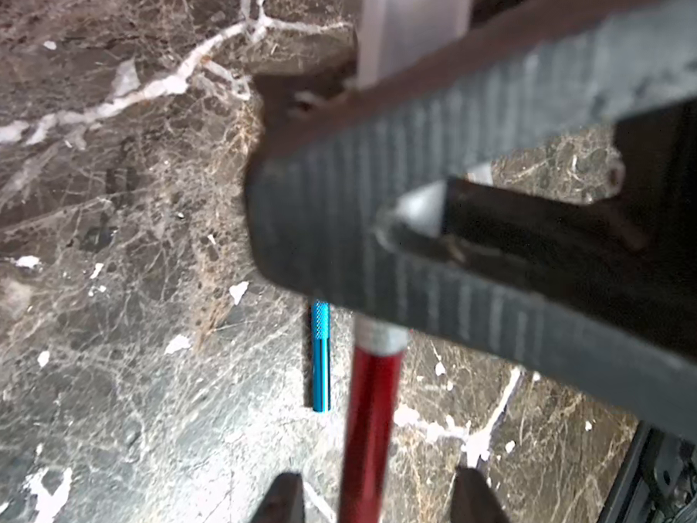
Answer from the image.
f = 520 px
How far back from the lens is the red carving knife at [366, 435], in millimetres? about 82 mm
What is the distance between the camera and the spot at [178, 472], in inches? about 7.8 in
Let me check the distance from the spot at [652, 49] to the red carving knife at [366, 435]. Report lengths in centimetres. about 6.2 cm
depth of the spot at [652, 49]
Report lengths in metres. about 0.041 m
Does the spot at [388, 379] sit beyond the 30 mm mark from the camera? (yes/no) yes
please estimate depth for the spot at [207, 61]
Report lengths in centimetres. about 20.1 cm
